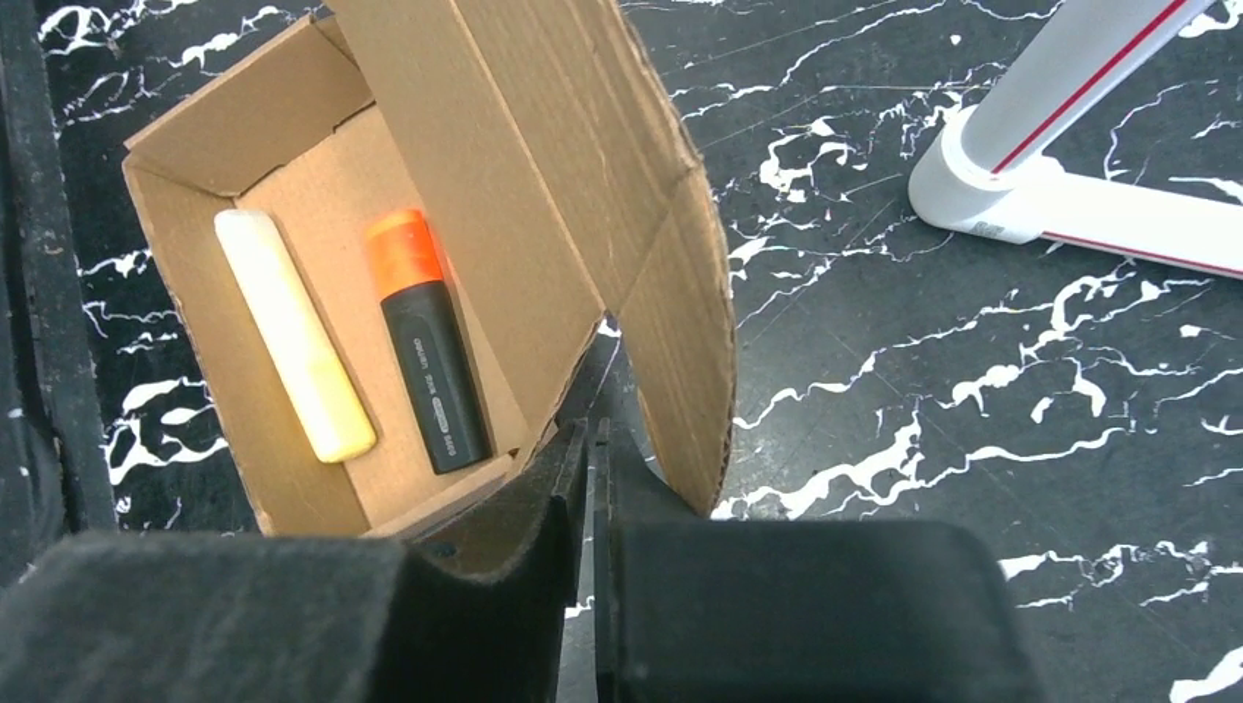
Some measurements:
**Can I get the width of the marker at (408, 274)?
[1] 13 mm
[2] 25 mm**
2

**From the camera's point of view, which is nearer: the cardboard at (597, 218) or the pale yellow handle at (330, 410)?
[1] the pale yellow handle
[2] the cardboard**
2

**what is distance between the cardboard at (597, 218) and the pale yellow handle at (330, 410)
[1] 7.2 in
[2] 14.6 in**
1

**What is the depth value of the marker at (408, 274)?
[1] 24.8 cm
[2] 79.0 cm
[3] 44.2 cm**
1

